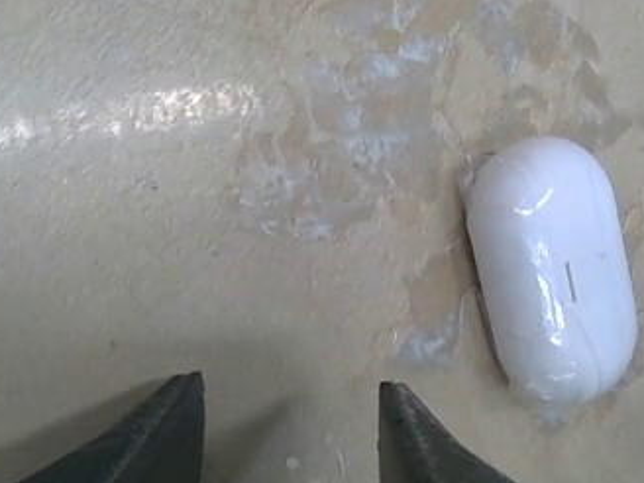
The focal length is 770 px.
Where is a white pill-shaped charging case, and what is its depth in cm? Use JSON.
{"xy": [542, 214], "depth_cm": 17.6}
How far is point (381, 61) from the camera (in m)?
0.179
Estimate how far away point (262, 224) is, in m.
0.162
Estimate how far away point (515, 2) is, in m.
0.203
